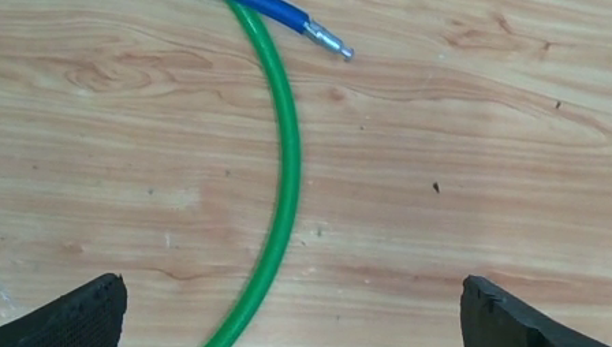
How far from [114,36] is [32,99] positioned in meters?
0.059

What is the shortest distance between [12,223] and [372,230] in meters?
0.208

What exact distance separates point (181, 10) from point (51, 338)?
0.949 ft

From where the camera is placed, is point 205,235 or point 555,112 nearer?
point 205,235

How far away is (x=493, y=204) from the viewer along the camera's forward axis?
40.1 cm

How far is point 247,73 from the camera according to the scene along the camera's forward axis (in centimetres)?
36.8

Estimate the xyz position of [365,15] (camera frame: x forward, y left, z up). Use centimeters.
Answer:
(39.7, -4.0, 10.4)

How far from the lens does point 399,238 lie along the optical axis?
377 mm

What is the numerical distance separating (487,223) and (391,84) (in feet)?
0.375

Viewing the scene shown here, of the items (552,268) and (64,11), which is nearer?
(64,11)

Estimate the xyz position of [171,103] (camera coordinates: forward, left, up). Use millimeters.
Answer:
(352, 79, 41)

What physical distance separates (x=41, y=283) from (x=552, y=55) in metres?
0.375

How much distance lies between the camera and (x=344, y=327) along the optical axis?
0.358 meters

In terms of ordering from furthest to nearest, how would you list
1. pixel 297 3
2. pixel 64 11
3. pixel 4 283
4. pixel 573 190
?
1. pixel 573 190
2. pixel 297 3
3. pixel 64 11
4. pixel 4 283

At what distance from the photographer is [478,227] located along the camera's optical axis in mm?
394

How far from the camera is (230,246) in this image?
347 millimetres

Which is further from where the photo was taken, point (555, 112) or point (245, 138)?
point (555, 112)

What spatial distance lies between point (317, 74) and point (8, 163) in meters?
0.188

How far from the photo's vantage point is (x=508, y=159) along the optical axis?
409mm

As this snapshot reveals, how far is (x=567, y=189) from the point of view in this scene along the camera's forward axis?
0.419 metres

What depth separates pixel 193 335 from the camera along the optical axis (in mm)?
333

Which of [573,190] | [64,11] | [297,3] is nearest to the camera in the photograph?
[64,11]

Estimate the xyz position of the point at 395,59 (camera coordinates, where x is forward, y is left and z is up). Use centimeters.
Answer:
(39.8, -6.0, 7.6)
